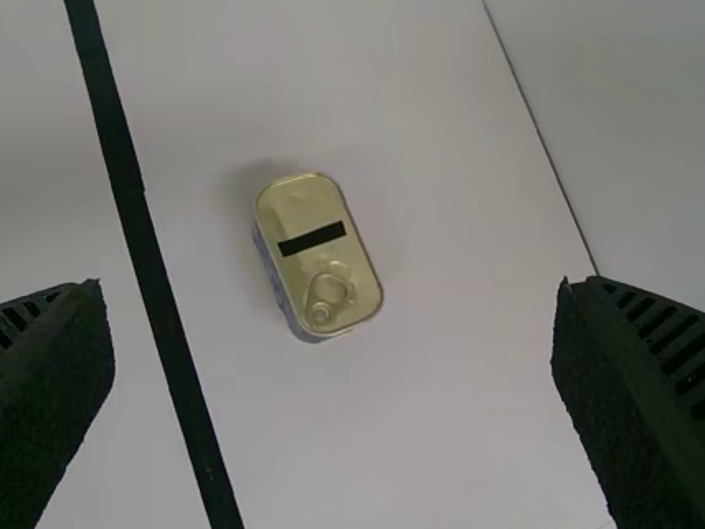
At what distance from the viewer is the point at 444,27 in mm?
520

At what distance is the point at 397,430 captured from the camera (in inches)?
16.61

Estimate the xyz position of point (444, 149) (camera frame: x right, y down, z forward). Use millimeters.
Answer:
(70, -87, 488)

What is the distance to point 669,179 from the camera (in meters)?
0.409

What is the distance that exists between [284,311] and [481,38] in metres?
0.283

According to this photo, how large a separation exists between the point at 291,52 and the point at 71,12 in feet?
0.499

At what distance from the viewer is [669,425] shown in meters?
0.076

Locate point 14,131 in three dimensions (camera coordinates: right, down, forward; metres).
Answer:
(-0.215, -0.085, 0.419)

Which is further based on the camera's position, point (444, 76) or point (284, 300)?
point (444, 76)

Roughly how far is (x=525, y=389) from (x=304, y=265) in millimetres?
182

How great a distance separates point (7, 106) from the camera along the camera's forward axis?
1.383ft

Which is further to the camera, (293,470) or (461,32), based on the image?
(461,32)

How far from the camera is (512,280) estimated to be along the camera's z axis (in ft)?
1.543

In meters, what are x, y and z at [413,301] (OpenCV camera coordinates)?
(0.042, 0.026, 0.448)

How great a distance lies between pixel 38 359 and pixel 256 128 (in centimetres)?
38.1

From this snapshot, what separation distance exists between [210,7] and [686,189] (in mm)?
353

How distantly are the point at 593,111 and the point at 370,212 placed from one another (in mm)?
176

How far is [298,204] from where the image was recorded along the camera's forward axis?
0.400 m

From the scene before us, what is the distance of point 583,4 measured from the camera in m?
0.439

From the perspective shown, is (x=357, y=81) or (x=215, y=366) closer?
(x=215, y=366)

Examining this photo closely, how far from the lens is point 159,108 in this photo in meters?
0.445
